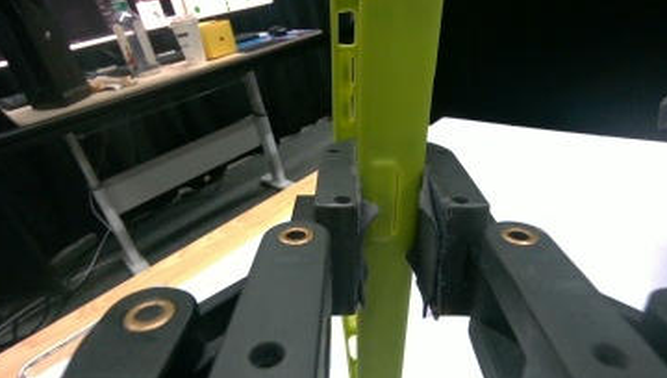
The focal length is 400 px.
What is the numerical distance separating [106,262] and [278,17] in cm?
156.7

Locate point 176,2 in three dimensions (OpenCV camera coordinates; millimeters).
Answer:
(-593, -708, 1560)

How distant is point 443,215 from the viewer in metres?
0.08

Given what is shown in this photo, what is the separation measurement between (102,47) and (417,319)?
5.209 ft

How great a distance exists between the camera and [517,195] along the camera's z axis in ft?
1.50

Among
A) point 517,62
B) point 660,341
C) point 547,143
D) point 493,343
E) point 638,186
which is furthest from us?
point 517,62

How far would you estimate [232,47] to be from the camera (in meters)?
1.39

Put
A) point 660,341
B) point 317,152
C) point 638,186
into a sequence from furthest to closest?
point 317,152 > point 638,186 > point 660,341

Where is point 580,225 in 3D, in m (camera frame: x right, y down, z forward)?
(0.248, 0.036, 0.388)

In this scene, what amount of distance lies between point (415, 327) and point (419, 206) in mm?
259

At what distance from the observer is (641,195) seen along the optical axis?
409mm

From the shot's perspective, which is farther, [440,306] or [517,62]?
[517,62]

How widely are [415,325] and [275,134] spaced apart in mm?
2282

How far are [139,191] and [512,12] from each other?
1.52 m

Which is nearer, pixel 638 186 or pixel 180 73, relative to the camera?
pixel 638 186

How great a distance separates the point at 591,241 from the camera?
0.36 metres

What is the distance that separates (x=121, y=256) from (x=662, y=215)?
1.93 m

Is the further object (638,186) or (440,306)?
(638,186)

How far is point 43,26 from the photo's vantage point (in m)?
1.04

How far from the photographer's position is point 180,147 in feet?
6.49

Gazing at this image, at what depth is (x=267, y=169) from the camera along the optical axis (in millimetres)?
2319

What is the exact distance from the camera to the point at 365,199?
96 mm

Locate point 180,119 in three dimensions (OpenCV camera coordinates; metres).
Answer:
(-0.716, -0.327, 1.934)
